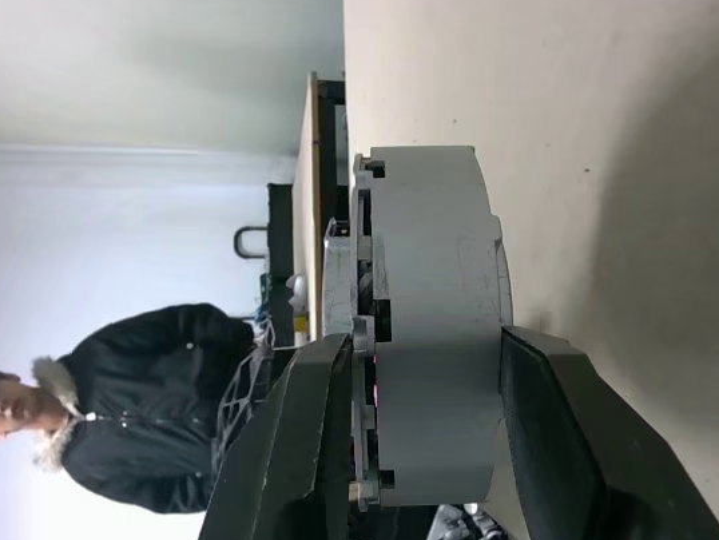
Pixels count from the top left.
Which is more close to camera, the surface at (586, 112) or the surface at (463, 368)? The nearer one is the surface at (463, 368).
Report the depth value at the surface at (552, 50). I'd estimate 18.8 centimeters.
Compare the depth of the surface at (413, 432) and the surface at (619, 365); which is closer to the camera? The surface at (413, 432), I think.
